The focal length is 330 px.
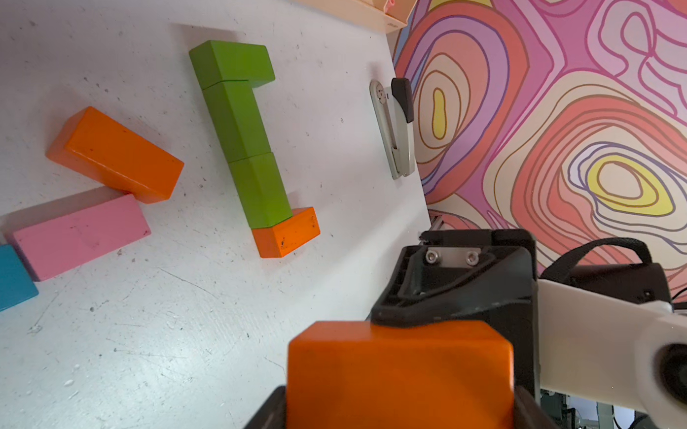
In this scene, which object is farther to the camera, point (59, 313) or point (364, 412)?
point (59, 313)

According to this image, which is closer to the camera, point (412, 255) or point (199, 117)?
point (412, 255)

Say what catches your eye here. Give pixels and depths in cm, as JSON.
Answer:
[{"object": "green column", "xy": [243, 133], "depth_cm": 30.4}, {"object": "orange block", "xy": [286, 232], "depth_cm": 33.2}]

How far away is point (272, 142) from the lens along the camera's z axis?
36.6 centimetres

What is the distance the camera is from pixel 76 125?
21.7 centimetres

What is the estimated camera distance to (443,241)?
0.196 m

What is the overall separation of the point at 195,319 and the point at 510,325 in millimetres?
241

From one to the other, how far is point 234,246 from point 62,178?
0.403ft

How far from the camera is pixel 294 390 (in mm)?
89

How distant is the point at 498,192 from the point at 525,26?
283mm

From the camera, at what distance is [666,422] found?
0.110 meters

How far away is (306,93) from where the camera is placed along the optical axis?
41.4 centimetres

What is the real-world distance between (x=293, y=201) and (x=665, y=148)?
0.586 m

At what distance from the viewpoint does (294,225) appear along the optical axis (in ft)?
1.114

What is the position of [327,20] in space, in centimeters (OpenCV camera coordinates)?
(-1.8, -24.5, 45.8)

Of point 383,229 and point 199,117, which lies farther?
point 383,229

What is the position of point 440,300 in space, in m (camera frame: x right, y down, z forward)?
(0.035, 0.029, 0.116)

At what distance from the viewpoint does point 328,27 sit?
0.459 meters
